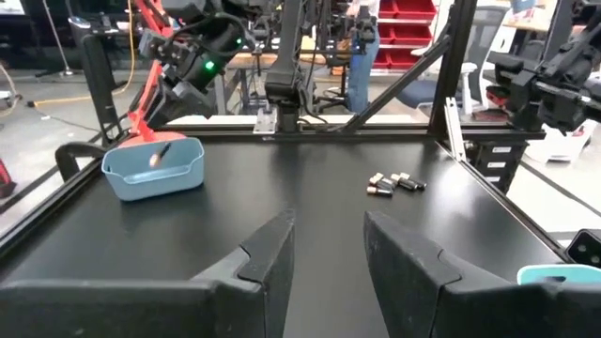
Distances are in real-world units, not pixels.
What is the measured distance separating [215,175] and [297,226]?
0.228m

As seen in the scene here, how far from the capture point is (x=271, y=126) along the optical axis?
2.604ft

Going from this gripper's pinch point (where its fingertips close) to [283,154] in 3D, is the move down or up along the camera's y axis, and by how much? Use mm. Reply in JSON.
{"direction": "up", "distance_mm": 60}

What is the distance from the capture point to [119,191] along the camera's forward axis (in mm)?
501

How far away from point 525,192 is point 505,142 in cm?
161.6

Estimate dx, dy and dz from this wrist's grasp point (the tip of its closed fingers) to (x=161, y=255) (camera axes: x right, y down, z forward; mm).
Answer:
(-201, 92, 295)

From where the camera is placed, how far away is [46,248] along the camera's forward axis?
1.366 feet

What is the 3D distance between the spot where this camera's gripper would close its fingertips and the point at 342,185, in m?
0.462

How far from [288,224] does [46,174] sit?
2.777 metres

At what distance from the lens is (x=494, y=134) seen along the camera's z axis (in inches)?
33.56

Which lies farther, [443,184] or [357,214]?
[443,184]

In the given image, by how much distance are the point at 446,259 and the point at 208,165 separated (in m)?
0.609

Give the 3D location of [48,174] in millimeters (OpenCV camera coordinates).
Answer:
(-1851, 9, 2183)

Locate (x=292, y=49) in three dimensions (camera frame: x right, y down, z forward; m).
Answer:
(-0.022, -0.251, 0.615)

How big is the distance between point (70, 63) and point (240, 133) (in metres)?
4.372

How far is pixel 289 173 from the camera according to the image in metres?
0.605

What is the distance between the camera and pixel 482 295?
0.047m

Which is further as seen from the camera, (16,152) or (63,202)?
(16,152)

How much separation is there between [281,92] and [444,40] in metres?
0.407

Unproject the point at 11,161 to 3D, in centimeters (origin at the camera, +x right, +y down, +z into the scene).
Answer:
(-226.1, -9.3, 233.3)

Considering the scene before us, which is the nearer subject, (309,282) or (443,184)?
(309,282)

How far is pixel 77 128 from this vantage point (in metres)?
2.918

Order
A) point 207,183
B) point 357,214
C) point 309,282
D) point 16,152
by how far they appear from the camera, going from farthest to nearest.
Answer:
point 16,152
point 207,183
point 357,214
point 309,282

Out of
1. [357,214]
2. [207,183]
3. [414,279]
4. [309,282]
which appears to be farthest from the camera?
[207,183]

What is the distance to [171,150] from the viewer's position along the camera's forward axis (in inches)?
23.24

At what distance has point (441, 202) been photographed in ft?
1.711

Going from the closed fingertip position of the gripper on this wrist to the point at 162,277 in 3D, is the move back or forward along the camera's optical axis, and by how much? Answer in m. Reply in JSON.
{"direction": "forward", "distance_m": 0.263}
